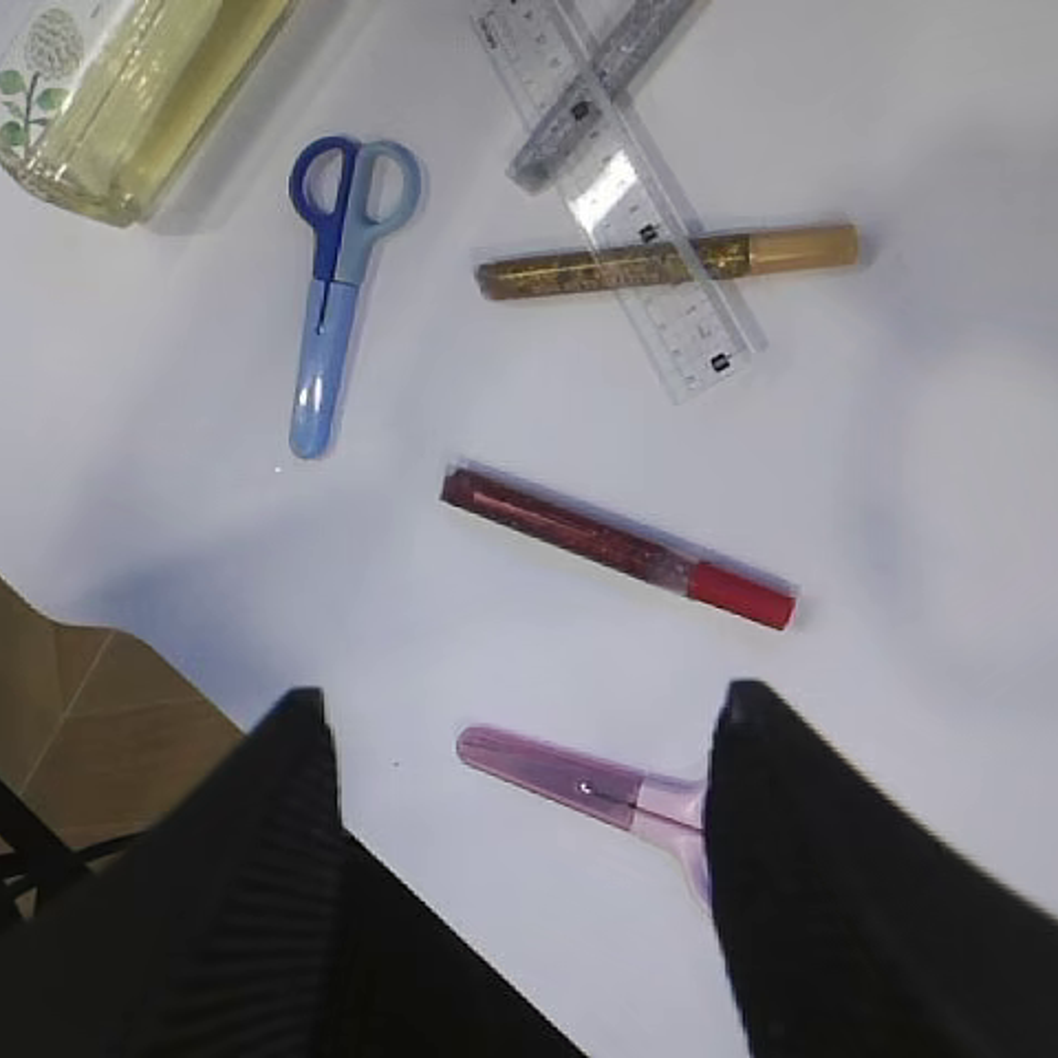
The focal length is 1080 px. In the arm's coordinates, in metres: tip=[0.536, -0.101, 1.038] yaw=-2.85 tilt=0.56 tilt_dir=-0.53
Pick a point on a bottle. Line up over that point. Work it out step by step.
Bottle: pixel (126, 87)
Spot straight below the gripper: (802, 545)
Gap right in the image ≈ -0.245 m
Gap up in the image ≈ 0.169 m
Image right, in the arm's axes = (cos(yaw), sin(yaw)) = (cos(-2.85), sin(-2.85)) = (-0.958, -0.287)
Image up, in the arm's axes = (-sin(yaw), cos(yaw)) = (0.287, -0.958)
Move = gap right × image right + gap up × image up = -0.245 × (-0.958, -0.287) + 0.169 × (0.287, -0.958) = (0.283, -0.092) m
New position = tip + move = (0.536, -0.101) + (0.283, -0.092) = (0.819, -0.193) m
Distance to move = √(0.283² + (-0.092)²) = 0.298 m
Lined up to begin with (within 0.02 m)? 0.298 ≥ 0.02, so no
